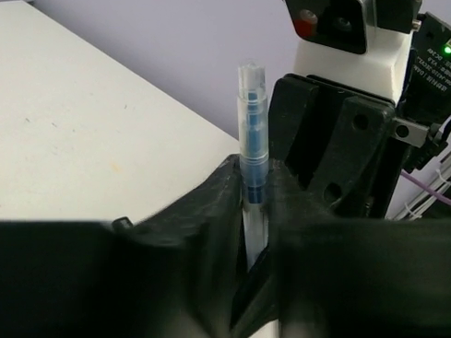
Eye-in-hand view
Euclidean distance to the blue pen at [254, 135] from fingertips (centimetres) ... 3.3
